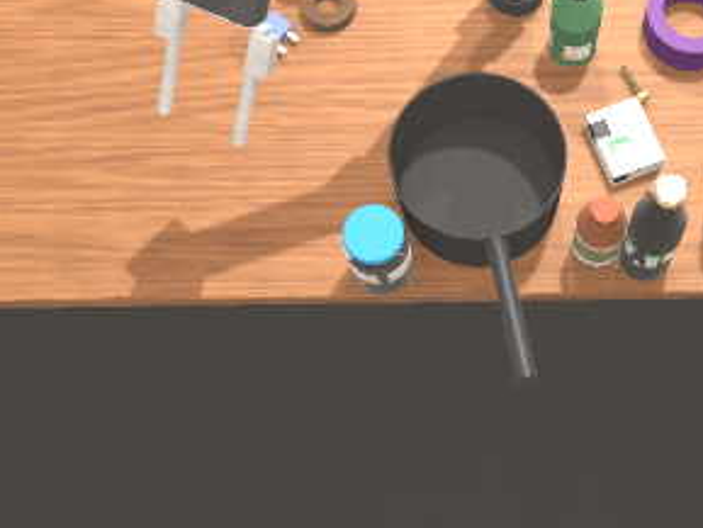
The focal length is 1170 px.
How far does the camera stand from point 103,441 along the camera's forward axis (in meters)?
2.21

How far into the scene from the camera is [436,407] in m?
2.15

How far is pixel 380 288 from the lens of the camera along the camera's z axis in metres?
1.35

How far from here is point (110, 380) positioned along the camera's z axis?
7.340 ft

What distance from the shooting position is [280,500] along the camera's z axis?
2133 mm

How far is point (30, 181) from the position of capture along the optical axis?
1.48m

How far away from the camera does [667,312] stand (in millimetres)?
2144
